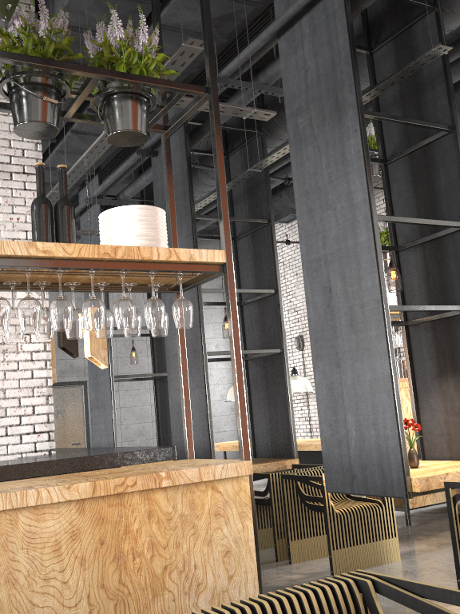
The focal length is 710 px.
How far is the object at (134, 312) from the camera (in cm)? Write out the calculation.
Opposite edges: (133, 283), (132, 337)
Real size ≈ 27.1 cm
Apparent size = √((133 - 132)² + (337 - 283)²) = 54 px
Distance = focal length × real size / apparent size = 710 × 27.1 / 54 = 356.3 cm
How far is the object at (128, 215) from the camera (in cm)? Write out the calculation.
Opposite edges: (98, 217), (165, 212)
Real size ≈ 33.8 cm
Apparent size = √((165 - 98)² + (217 - 212)²) = 67 px
Distance = focal length × real size / apparent size = 710 × 33.8 / 67 = 358.2 cm
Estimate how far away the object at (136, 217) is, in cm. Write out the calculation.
Opposite edges: (98, 216), (166, 215)
Real size ≈ 33.8 cm
Apparent size = √((166 - 98)² + (216 - 215)²) = 68 px
Distance = focal length × real size / apparent size = 710 × 33.8 / 68 = 352.9 cm
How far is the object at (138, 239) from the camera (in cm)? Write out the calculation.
Opposite edges: (99, 238), (167, 238)
Real size ≈ 33.9 cm
Apparent size = 167 - 99 = 68 px
Distance = focal length × real size / apparent size = 710 × 33.9 / 68 = 354.0 cm
